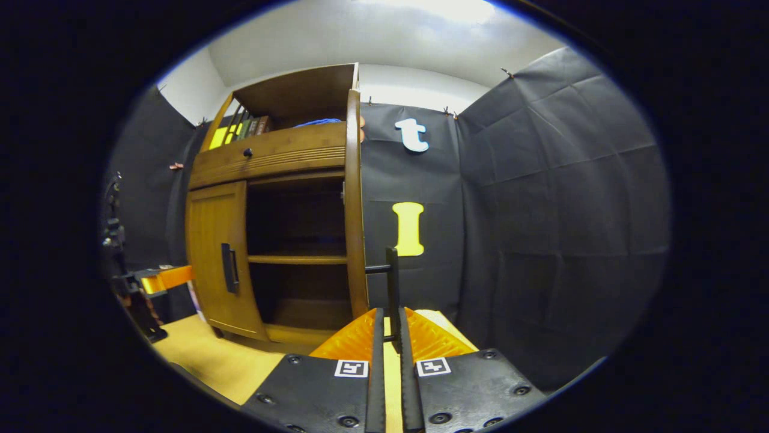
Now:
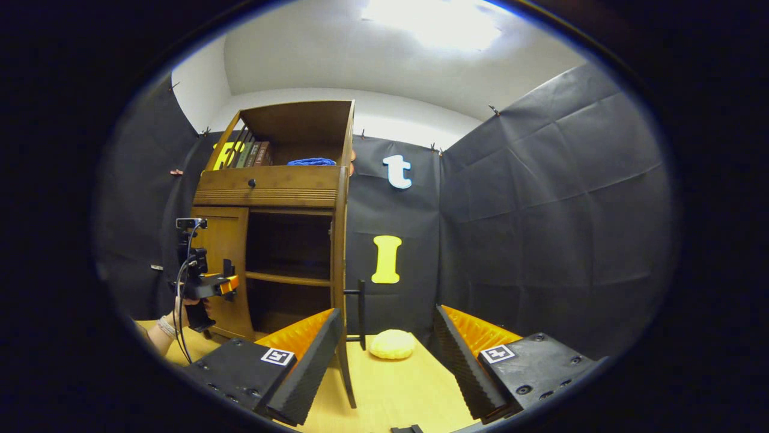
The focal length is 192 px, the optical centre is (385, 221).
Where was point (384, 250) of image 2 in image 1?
[405, 218]
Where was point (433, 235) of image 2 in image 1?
[456, 201]
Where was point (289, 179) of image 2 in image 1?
[290, 142]
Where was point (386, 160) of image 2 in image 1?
[398, 124]
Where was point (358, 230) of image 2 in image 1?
[375, 198]
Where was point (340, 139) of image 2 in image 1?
[345, 104]
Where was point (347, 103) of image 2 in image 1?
[350, 66]
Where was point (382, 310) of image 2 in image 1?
[409, 287]
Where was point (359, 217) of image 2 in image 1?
[375, 184]
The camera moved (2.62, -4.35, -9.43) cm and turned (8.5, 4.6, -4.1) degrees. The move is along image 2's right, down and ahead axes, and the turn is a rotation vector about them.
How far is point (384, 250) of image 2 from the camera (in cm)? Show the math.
In image 1: (405, 218)
Lens distortion: small
Corrected for the turn = (405, 218) rotated by (-8.5, -4.6, 4.1) degrees = (389, 247)
Parallax in x = 389 − 384 = 5 px, too small to triangulate
Depth ≈ 111.0 cm
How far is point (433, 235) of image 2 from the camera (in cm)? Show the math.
In image 1: (456, 201)
Lens distortion: small
Corrected for the turn = (456, 201) rotated by (-8.5, -4.6, 4.1) degrees = (439, 234)
Parallax in x = 439 − 433 = 6 px, too small to triangulate
Depth ≈ 120.3 cm
